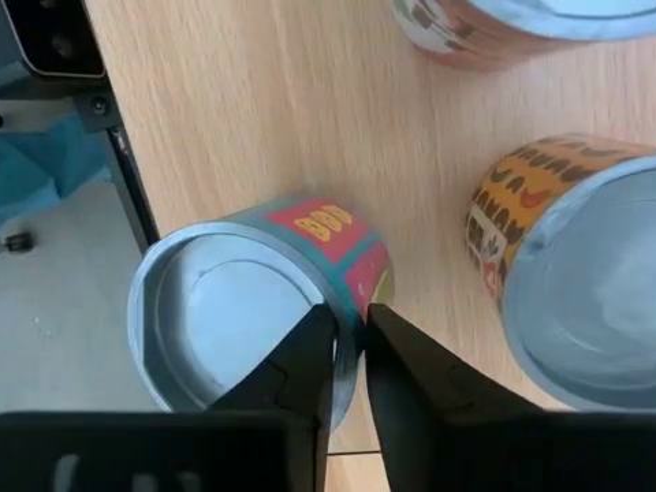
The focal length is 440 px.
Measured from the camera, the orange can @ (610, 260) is 11.3 centimetres away.
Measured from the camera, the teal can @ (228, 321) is 12.5 centimetres away.
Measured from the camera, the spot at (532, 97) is 14.8 centimetres away.
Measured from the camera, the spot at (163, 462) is 3.4 centimetres away.
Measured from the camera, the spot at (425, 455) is 6.7 centimetres away.
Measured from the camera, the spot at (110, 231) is 113.1 centimetres away.
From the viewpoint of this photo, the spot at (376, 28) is 14.6 centimetres away.
